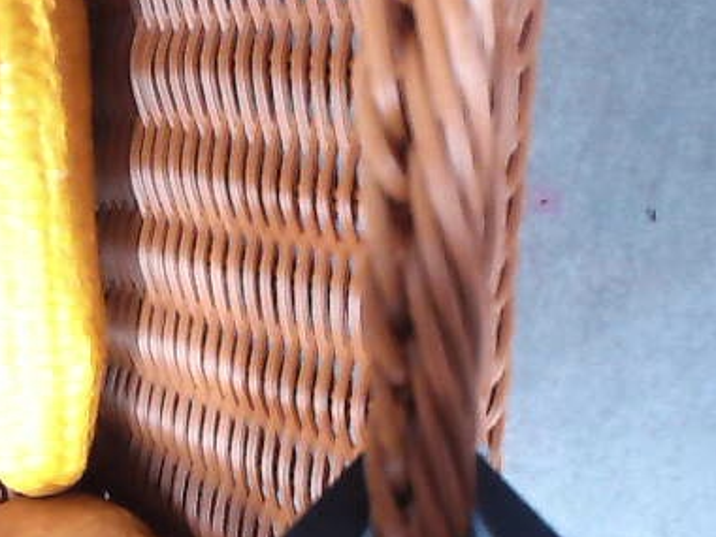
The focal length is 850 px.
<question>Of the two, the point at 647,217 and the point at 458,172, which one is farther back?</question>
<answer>the point at 647,217</answer>
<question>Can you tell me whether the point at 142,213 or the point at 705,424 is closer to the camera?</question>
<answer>the point at 142,213</answer>
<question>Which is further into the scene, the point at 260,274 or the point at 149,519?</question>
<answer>the point at 149,519</answer>
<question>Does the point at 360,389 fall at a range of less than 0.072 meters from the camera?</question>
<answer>no</answer>
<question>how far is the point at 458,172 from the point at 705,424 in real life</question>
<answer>0.240 meters</answer>
